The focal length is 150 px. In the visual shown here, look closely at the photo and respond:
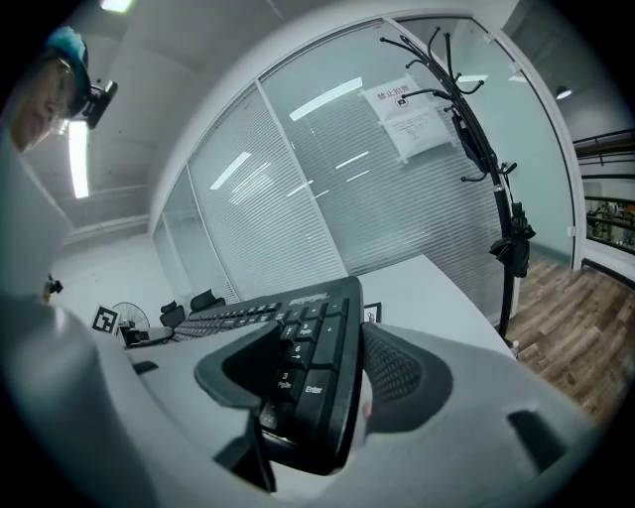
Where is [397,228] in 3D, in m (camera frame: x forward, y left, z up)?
(0.737, -0.417, 0.109)

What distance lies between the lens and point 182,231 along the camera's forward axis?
4.985 feet

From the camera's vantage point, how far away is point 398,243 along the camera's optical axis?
0.753 m

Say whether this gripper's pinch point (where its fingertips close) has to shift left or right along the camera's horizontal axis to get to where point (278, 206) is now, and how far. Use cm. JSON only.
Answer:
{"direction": "left", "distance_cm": 26.1}

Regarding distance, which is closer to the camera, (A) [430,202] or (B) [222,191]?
(A) [430,202]

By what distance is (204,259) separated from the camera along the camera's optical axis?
4.679 ft

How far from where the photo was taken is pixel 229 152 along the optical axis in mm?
966

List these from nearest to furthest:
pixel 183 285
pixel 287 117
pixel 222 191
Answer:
1. pixel 287 117
2. pixel 222 191
3. pixel 183 285

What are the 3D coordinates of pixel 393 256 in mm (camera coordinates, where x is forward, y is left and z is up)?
(781, -415, -41)

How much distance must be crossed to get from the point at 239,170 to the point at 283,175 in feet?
1.348

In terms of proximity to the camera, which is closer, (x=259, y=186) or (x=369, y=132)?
(x=369, y=132)

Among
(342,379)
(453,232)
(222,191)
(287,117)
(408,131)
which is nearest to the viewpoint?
(342,379)

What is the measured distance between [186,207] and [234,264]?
3.315 ft

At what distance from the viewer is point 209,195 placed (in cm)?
115.0

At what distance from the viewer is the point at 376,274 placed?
2.488ft

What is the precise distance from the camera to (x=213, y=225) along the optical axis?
3.995ft

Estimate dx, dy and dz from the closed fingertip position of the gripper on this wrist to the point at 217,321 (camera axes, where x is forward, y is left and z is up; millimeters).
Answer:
(18, 96, -21)

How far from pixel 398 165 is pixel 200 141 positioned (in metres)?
1.721

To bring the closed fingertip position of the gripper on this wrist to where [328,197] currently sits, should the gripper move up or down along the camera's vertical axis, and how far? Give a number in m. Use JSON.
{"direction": "up", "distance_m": 0.346}

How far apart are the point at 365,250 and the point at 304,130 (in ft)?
2.655

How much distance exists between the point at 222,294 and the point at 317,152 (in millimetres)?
1645

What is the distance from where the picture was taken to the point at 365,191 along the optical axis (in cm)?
74.6

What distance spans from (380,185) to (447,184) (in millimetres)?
357

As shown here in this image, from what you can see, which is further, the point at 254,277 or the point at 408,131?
the point at 254,277

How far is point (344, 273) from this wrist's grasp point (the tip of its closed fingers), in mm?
791

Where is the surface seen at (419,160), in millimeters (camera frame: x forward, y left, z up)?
(602, -504, 448)

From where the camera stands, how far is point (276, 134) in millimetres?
813
